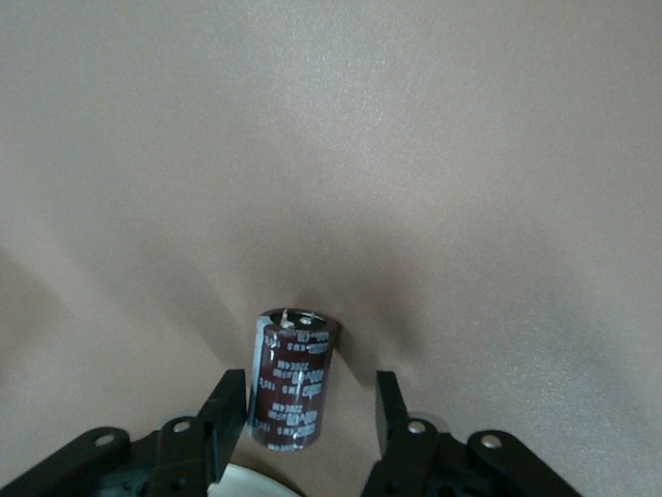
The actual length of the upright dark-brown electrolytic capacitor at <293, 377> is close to 2.0 in.
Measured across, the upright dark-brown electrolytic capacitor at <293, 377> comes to 1.0 in.
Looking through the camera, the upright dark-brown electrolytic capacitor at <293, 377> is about 5.5 in away.
